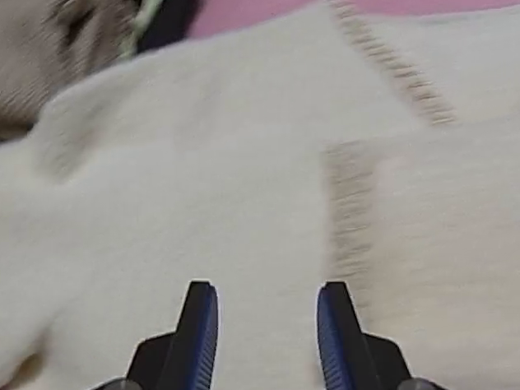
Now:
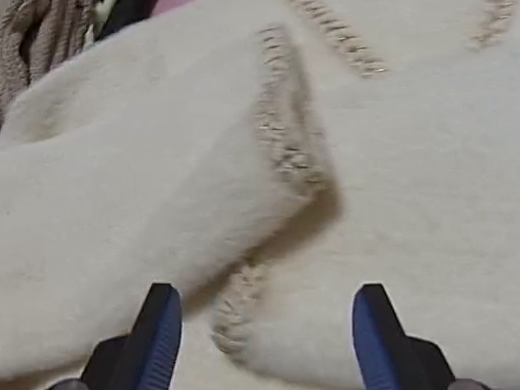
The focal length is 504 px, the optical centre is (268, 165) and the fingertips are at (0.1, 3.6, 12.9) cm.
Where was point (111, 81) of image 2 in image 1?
[163, 93]
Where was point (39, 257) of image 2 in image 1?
[77, 262]
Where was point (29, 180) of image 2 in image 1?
[66, 184]
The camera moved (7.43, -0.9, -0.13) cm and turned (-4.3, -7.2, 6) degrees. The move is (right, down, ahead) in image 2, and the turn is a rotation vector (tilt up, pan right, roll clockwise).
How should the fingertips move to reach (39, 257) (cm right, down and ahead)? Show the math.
Match in image 1: (77, 262)
Lens distortion: too large to triangulate
Depth by eye ≈ 27.3 cm
Right of the camera ≈ -13.5 cm
Down from the camera ≈ 5.5 cm
From the fingertips = (right, down, depth) − fingertips = (-13.5, 5.5, 27.3) − (0.1, 3.6, 12.9) = (-13.6, 1.9, 14.4) cm
Is that point where the fingertips would close? no
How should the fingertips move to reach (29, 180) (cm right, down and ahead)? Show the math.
Match in image 1: (66, 184)
Lens distortion: too large to triangulate
Depth by eye ≈ 31.4 cm
Right of the camera ≈ -16.2 cm
Down from the camera ≈ 1.1 cm
From the fingertips = (right, down, depth) − fingertips = (-16.2, 1.1, 31.4) − (0.1, 3.6, 12.9) = (-16.3, -2.5, 18.5) cm
Is that point where the fingertips would close? no
